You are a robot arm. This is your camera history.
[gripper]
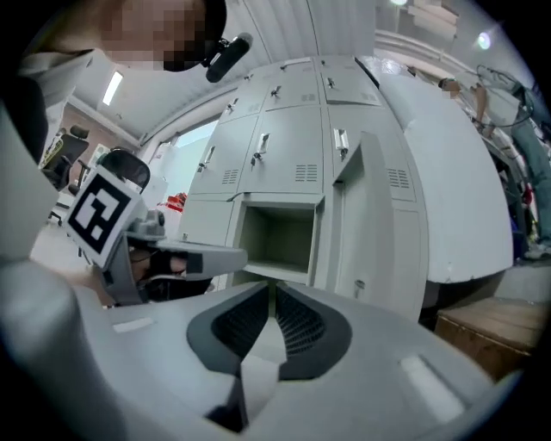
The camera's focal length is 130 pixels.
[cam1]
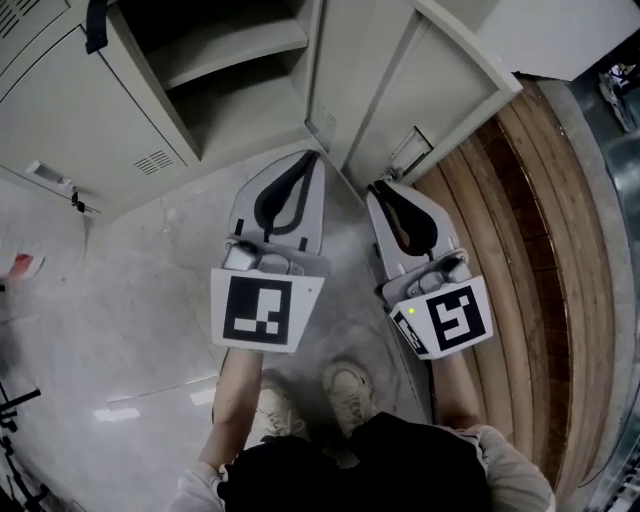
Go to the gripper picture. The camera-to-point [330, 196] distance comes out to 223 mm.
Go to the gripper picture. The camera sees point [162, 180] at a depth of 1155 mm.
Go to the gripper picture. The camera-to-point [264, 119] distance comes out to 510 mm.
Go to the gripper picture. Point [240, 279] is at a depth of 423 mm.
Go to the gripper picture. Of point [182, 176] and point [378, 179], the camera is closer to point [378, 179].
